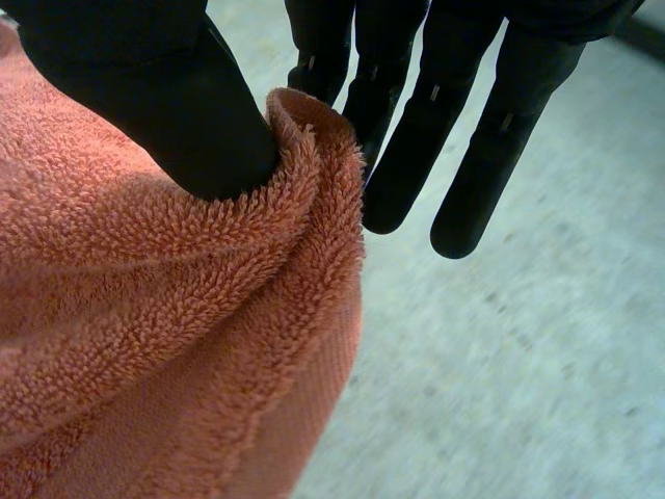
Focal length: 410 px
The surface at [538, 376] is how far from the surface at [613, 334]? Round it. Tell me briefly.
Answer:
Close to 17 centimeters.
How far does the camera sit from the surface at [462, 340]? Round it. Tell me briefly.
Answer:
Somewhere near 61 centimeters.
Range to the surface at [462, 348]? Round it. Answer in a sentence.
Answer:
It's about 60 centimeters away.
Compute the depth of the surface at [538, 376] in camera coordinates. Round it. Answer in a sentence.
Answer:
The surface at [538, 376] sits about 59 centimeters away.
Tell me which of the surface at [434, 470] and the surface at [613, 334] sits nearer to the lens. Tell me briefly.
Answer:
The surface at [434, 470], I think.
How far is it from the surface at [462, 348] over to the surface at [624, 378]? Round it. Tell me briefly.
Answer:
Roughly 25 centimeters.
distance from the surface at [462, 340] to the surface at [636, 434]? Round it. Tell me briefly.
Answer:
~27 centimeters
